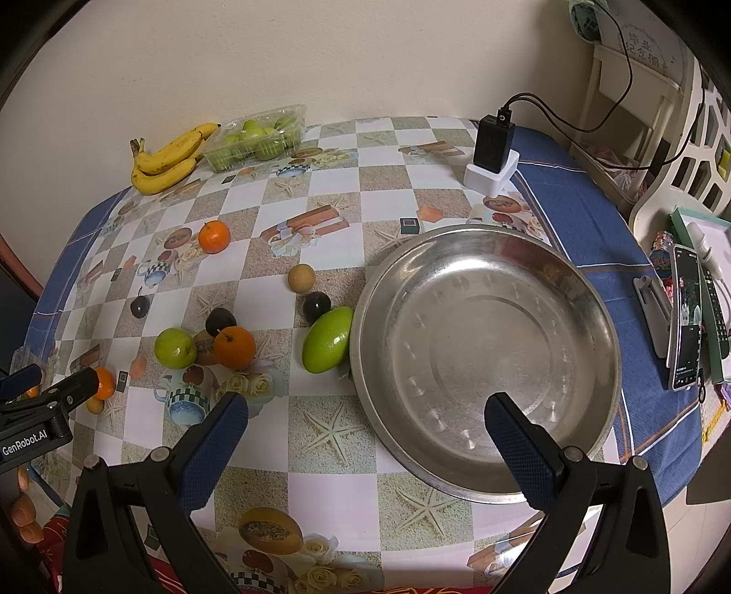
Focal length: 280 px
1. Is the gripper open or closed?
The gripper is open.
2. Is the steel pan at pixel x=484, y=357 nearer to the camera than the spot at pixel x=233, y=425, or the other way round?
spot at pixel x=233, y=425
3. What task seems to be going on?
It looks like fruit on the table is being gathered, probably into the large metal basin.
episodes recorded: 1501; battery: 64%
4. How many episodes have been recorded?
1501 episodes have been recorded.
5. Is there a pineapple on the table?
No, there is no pineapple on the table.
